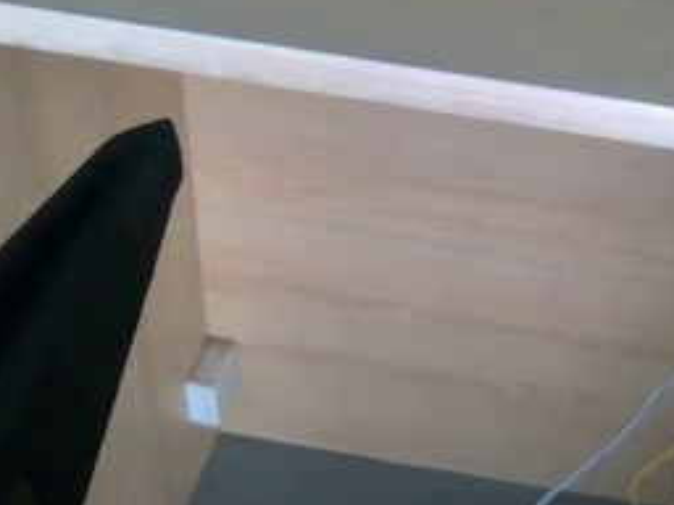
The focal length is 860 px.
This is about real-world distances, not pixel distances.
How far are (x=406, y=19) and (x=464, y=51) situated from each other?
32mm

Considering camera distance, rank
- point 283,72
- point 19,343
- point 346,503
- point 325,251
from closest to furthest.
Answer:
point 19,343 → point 283,72 → point 325,251 → point 346,503

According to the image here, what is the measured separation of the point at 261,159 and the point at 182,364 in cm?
29.7

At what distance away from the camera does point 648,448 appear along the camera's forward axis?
42.24 inches

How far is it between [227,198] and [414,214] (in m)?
0.209

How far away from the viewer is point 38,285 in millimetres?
97

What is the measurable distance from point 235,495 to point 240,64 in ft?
3.080

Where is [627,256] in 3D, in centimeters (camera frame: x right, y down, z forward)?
(31.3, 0.6, 89.4)

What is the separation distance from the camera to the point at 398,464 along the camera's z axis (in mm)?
1200

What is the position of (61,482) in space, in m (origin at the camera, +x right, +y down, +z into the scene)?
(-0.028, 0.024, 0.095)

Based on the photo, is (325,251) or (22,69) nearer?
(22,69)

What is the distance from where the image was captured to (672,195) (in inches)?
32.77

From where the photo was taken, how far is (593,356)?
0.999 m

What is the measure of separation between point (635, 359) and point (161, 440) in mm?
568

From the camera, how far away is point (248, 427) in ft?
4.102

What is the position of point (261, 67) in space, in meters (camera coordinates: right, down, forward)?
(-0.029, -0.074, 0.344)

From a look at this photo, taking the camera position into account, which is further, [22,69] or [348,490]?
[348,490]

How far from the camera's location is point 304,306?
1.058 metres

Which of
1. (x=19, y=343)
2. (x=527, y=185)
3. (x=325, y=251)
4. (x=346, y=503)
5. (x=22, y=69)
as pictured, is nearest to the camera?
(x=19, y=343)

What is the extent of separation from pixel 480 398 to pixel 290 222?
343mm

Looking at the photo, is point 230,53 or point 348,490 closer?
point 230,53

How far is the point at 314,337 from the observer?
1090 millimetres

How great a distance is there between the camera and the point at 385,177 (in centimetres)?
90.1
